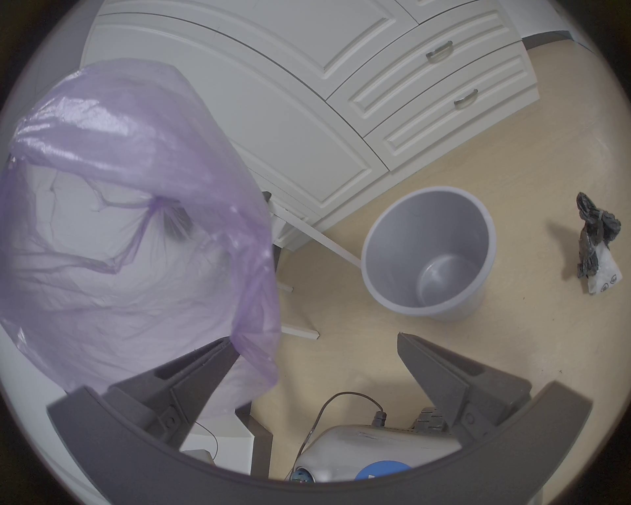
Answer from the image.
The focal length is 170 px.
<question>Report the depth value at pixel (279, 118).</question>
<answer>Approximately 48.9cm.</answer>
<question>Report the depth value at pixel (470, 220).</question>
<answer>Approximately 22.3cm.</answer>
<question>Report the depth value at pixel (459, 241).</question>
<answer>Approximately 30.9cm.</answer>
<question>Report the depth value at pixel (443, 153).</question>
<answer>Approximately 51.4cm.</answer>
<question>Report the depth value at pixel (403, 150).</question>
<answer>Approximately 53.6cm.</answer>
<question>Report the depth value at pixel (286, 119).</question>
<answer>Approximately 49.1cm.</answer>
